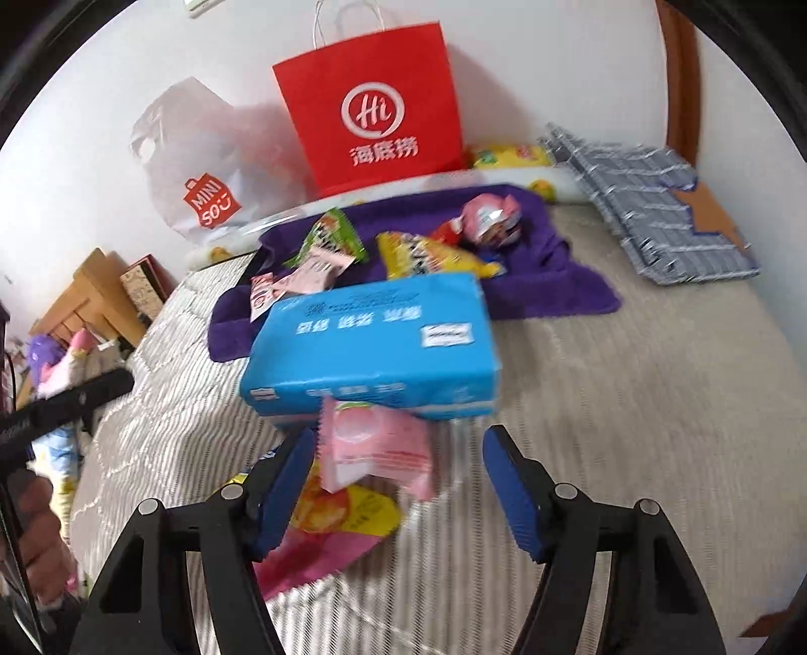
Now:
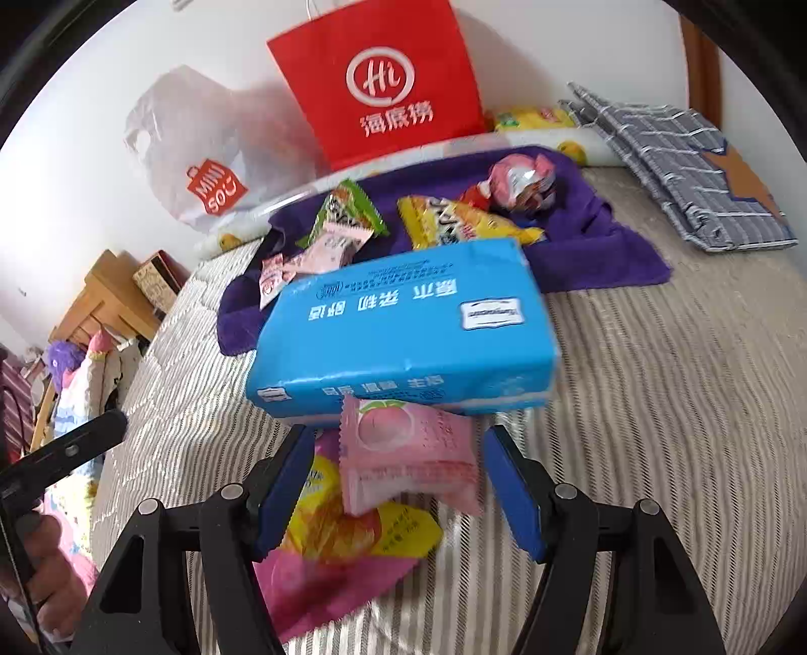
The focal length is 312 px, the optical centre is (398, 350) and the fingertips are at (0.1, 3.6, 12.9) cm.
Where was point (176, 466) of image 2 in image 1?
[163, 460]
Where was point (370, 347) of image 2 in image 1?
[347, 358]
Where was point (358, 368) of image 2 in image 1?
[336, 375]
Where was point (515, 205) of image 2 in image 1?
[481, 242]
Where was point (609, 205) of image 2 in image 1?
[566, 243]
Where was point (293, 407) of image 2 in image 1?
[280, 405]
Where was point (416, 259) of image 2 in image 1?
[389, 288]
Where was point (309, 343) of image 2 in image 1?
[296, 353]
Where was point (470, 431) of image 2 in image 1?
[426, 429]
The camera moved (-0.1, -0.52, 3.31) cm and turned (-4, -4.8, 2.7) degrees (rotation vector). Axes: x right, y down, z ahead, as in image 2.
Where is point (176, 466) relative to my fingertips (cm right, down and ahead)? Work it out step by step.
Match in image 1: (163, 460)
Lens distortion: too large to triangulate
Estimated depth ≈ 20.9 cm
Right of the camera ≈ -19.6 cm
Down from the camera ≈ 10.3 cm
Offset = (right, down, depth) − fingertips = (-19.6, 10.3, 20.9) − (0.1, 3.6, 12.9) = (-19.7, 6.7, 8.0) cm
If I closed now, would that point be between the fingertips? no
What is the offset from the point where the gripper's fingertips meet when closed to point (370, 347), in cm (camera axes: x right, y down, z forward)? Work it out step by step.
Match in image 1: (347, 358)
Lens distortion: small
Corrected for the turn = (347, 358) rotated by (4, 4.8, -2.7) degrees = (373, 338)
Parallax in y = 338 − 347 = -9 px, too small to triangulate
Estimated depth ≈ 13.9 cm
Right of the camera = (x − centre x) × depth ÷ focal length = (370 − 398) × 13.9 ÷ 312 = -1.2 cm
Down from the camera = (y − centre y) × depth ÷ focal length = (347 − 350) × 13.9 ÷ 312 = -0.1 cm
Offset = (right, down, depth) − fingertips = (-1.2, -0.1, 13.9) − (0.1, 3.6, 12.9) = (-1.3, -3.7, 1.0) cm
If I closed now, would that point be between the fingertips? no
